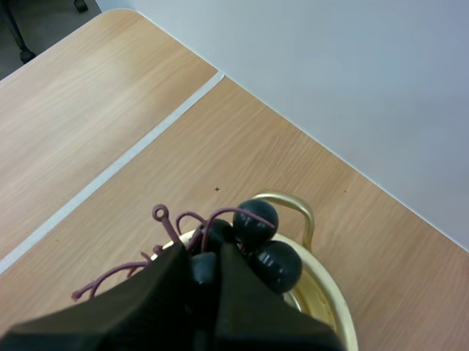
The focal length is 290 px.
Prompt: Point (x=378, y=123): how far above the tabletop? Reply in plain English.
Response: Its height is 8.1 centimetres.

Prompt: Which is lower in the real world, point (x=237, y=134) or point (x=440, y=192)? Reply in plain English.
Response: Point (x=237, y=134) is lower.

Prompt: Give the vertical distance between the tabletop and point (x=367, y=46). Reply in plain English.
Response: Its height is 14.0 centimetres.

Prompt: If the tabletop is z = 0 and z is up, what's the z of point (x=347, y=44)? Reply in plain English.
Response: It's 13.3 centimetres up.

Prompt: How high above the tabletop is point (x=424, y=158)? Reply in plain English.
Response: Its height is 7.7 centimetres.

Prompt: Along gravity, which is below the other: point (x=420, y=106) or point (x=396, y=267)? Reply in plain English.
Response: Point (x=396, y=267) is lower.

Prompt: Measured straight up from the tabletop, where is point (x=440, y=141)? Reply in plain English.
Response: Its height is 10.2 centimetres.

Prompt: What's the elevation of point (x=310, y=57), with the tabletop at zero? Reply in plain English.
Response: Its height is 10.4 centimetres.

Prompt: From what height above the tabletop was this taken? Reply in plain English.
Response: The camera is at 28.7 centimetres.

